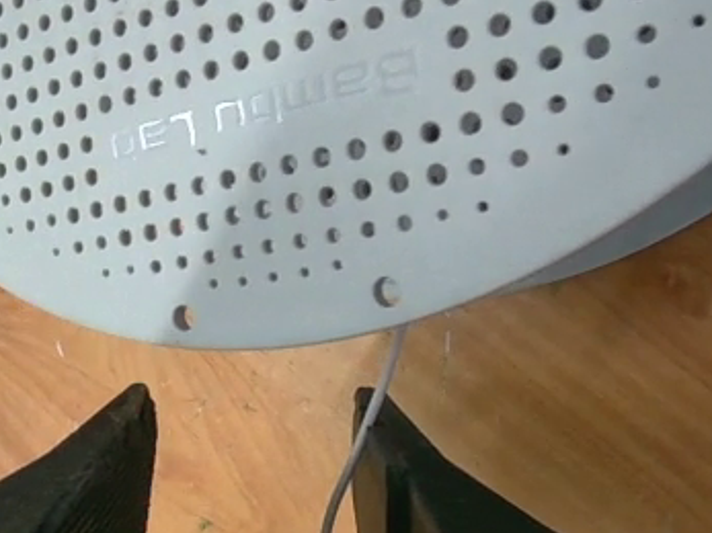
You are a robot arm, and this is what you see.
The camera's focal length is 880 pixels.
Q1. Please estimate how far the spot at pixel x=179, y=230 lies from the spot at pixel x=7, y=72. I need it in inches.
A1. 1.5

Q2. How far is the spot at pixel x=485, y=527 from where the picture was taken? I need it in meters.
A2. 0.087

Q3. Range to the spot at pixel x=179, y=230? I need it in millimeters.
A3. 116

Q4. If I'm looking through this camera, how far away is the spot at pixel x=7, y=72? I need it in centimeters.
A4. 12.8

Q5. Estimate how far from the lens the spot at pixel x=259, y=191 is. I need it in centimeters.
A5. 10.8

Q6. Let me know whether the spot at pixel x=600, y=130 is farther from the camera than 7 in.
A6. no

